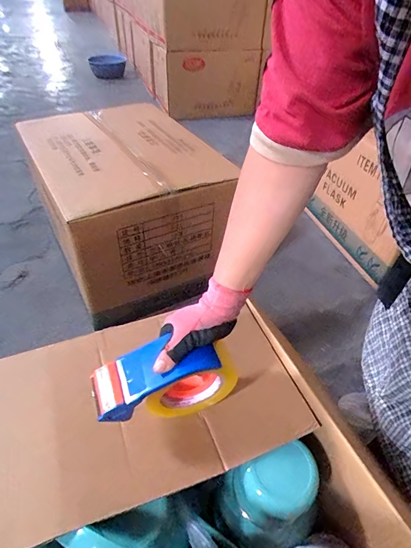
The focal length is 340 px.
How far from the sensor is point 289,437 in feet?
1.50

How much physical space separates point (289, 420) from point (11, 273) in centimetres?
114.3

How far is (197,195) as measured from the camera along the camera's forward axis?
3.103 feet

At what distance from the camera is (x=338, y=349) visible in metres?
1.07

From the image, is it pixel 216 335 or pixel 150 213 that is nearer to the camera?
pixel 216 335

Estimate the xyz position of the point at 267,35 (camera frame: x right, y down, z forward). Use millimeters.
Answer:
(399, -1539, 2189)

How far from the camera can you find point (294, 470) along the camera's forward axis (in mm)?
431

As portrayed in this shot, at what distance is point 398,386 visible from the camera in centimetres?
49.3

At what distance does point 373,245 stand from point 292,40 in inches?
42.79

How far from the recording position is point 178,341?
0.39 metres

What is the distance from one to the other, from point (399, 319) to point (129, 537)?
1.476 ft

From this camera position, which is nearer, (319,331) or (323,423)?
(323,423)

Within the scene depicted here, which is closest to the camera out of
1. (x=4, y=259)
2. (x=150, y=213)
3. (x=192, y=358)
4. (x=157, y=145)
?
(x=192, y=358)

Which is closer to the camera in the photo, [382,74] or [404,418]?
[382,74]

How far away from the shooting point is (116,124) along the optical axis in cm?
135.1

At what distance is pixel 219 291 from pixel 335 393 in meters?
0.73

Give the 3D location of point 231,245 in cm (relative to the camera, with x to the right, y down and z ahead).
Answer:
(2.9, -3.2, 38.7)

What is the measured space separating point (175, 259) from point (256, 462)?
26.33 inches

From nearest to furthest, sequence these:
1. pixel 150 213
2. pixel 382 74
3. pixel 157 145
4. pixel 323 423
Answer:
pixel 382 74, pixel 323 423, pixel 150 213, pixel 157 145

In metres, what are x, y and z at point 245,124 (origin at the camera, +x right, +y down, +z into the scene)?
(0.284, -1.070, 2.431)

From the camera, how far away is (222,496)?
1.599 ft

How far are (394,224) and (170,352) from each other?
0.26m

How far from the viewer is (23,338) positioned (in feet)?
3.84
